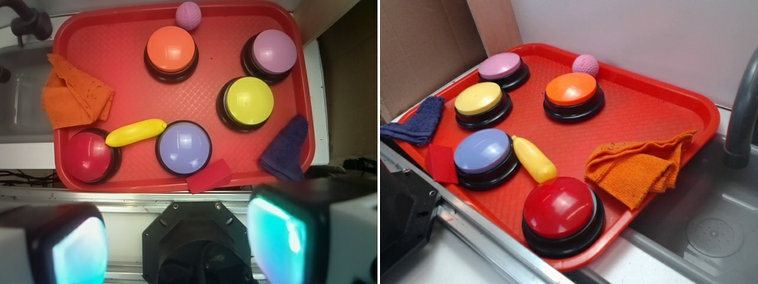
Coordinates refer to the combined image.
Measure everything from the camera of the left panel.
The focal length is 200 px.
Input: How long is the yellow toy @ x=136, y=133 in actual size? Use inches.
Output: About 3.6 inches, I think.
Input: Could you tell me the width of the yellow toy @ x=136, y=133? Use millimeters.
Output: About 29 millimeters across.
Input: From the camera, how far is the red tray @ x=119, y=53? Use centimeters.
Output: Approximately 31.7 centimeters.
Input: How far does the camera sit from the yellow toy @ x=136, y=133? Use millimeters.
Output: Its depth is about 286 millimeters.
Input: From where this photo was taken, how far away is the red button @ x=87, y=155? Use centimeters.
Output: It's 27.6 centimeters away.
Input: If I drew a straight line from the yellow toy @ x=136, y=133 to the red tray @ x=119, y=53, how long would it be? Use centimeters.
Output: About 14.3 centimeters, straight-line.
